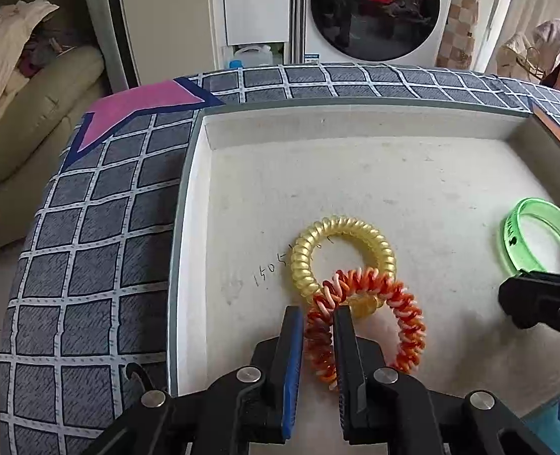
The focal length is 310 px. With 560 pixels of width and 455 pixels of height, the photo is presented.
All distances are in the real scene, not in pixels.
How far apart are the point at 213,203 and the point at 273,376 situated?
127 mm

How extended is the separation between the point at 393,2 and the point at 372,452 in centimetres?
124.4

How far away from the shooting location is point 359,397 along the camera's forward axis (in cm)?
7.0

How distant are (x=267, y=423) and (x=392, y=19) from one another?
1.25m

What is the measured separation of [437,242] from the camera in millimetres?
160

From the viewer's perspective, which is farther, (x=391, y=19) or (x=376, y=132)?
(x=391, y=19)

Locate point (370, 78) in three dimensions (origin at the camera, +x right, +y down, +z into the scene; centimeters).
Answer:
(9.0, -15.7, 28.7)

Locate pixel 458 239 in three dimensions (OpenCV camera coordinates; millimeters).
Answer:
(104, 7, 160)

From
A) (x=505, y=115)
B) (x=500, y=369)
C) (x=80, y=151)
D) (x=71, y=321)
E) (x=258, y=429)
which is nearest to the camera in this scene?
(x=258, y=429)

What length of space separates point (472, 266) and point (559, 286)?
2.32 inches

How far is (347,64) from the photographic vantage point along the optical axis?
0.30 metres

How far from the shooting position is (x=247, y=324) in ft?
0.46

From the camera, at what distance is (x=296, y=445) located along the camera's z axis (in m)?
0.10

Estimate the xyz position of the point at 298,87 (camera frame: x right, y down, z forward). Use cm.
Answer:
(1.5, -13.3, 27.5)

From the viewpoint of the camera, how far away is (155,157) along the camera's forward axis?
223mm

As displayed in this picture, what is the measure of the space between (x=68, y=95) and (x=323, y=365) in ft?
2.63

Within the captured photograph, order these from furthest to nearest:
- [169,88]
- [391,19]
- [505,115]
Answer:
[391,19]
[169,88]
[505,115]

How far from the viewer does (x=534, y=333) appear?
0.12 meters

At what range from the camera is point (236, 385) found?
0.07 metres

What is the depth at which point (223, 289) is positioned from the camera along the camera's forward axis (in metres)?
0.15

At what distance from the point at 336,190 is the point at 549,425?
7.43 inches

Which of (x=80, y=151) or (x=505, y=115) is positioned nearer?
(x=505, y=115)
